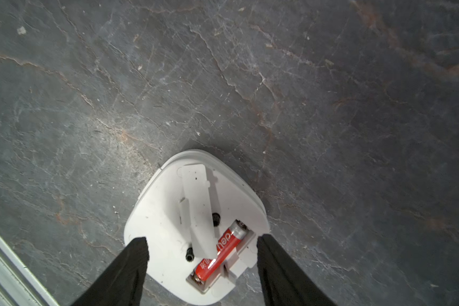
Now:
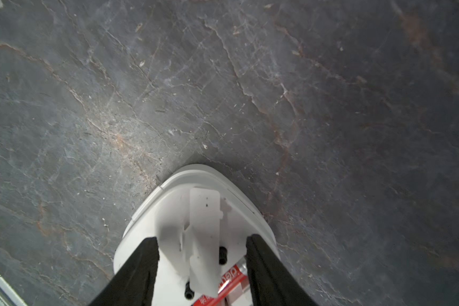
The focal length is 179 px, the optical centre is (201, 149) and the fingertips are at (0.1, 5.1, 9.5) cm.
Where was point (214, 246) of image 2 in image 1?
[207, 212]
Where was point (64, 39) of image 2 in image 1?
[76, 54]
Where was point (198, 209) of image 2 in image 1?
[190, 183]
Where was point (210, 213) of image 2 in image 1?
[199, 184]
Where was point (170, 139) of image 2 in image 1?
[167, 130]
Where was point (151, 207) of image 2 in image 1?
[151, 185]
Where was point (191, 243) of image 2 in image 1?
[189, 214]
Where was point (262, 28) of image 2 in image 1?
[238, 28]
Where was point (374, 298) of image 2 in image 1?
[369, 265]
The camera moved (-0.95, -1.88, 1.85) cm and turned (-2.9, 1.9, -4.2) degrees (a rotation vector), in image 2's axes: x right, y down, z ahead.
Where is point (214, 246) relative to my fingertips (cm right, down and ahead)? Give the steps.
In image 1: (207, 212)
Lens distortion: small
Without the rotation = (207, 212) rotated by (2.9, -1.9, 4.2) degrees = (197, 202)
Disparity in y = 202 − 246 = -44 px
Pixels from centre = 202 − 149 = 53 px
Depth = (focal length × move down − pixels from centre × move ahead) ÷ disparity = (179 × (-1.88) − 53 × 1.85) ÷ (-44) = (-336.52 − 98.05) ÷ (-44) = -434.57 ÷ (-44) = 9.9 cm
Right of the camera ≈ 0.7 cm
Down from the camera ≈ 5.0 cm
Offset = (right, down, depth) − fingertips = (0.7, 5.0, 9.9) − (0.1, 5.1, 9.5) = (0.6, -0.1, 0.4) cm
Between the fingers? yes
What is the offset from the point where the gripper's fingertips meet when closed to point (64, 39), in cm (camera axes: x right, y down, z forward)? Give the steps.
In image 1: (76, 54)
Lens distortion: small
Without the rotation = (76, 54) rotated by (2.9, -1.9, 4.2) degrees = (71, 30)
Disparity in y = 30 − 39 = -9 px, too small to triangulate
Depth ≈ 12.6 cm
Right of the camera ≈ -9.7 cm
Down from the camera ≈ -7.2 cm
Offset = (right, down, depth) − fingertips = (-9.7, -7.2, 12.6) − (0.1, 5.1, 9.5) = (-9.8, -12.3, 3.1) cm
Between the fingers? no
